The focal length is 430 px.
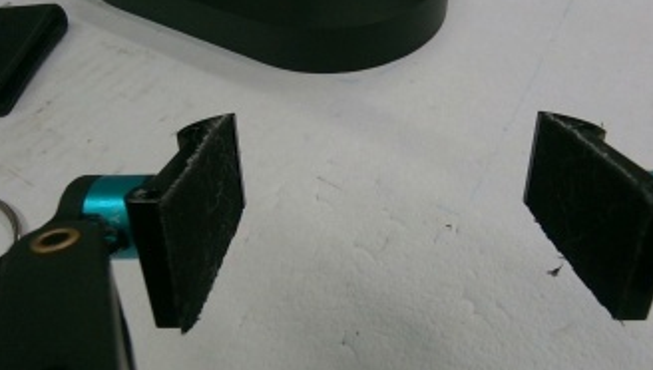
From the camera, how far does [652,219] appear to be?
6.9 centimetres

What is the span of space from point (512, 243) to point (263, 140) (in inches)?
4.93

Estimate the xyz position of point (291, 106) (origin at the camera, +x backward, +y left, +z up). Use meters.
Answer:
(-0.233, 0.018, 0.043)

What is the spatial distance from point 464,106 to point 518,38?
0.07 metres

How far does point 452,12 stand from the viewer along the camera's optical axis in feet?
0.91

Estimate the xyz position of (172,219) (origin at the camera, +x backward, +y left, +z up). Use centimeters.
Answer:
(-7.6, 2.6, -0.6)

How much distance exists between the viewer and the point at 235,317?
163 mm

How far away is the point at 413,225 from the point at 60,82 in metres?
0.23

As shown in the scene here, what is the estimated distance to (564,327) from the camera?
0.15 meters

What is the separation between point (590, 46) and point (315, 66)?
0.16m

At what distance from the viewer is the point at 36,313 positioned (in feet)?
0.18

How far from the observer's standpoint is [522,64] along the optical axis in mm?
239

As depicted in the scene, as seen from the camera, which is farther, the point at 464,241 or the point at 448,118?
the point at 448,118

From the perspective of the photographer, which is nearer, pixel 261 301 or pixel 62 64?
pixel 261 301

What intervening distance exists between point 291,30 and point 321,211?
0.10m

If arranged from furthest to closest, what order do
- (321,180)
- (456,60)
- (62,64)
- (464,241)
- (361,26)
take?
(62,64), (456,60), (361,26), (321,180), (464,241)

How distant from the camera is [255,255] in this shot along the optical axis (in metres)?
0.18

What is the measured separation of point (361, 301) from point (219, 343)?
52mm

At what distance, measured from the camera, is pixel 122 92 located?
0.25 m

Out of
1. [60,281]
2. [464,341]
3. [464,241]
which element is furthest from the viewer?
[464,241]

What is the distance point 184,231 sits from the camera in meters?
0.08

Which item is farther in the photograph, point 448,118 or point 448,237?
point 448,118

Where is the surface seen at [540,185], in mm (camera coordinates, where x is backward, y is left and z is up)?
(-104, -53, 0)
